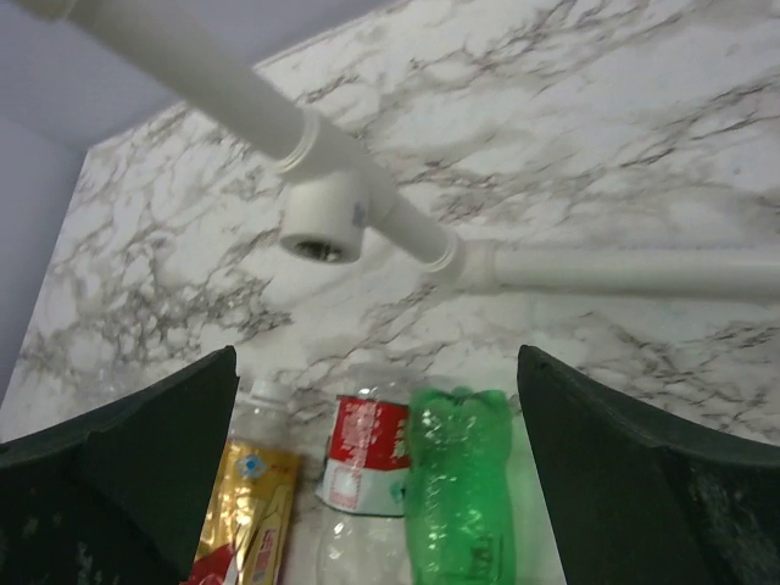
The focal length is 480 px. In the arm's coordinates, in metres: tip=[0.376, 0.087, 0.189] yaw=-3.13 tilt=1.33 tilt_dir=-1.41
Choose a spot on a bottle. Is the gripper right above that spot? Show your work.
Bottle: pixel (458, 433)
Going straight down, the gripper lands at: (512, 418)
Error right in the image ≈ -0.024 m
Error up in the image ≈ -0.007 m
Image right, in the arm's axes = (cos(yaw), sin(yaw)) = (cos(-3.13), sin(-3.13)) = (-1.000, -0.012)
Image up, in the arm's axes = (-sin(yaw), cos(yaw)) = (0.012, -1.000)
Move = error right × image right + error up × image up = -0.024 × (-1.000, -0.012) + (-0.007) × (0.012, -1.000) = (0.024, 0.007) m
Target = tip + move = (0.376, 0.087) + (0.024, 0.007) = (0.400, 0.094) m
Length of the move = √(0.024² + 0.007²) = 0.025 m
Lined up (within 0.02 m)? 0.025 ≥ 0.02, so no
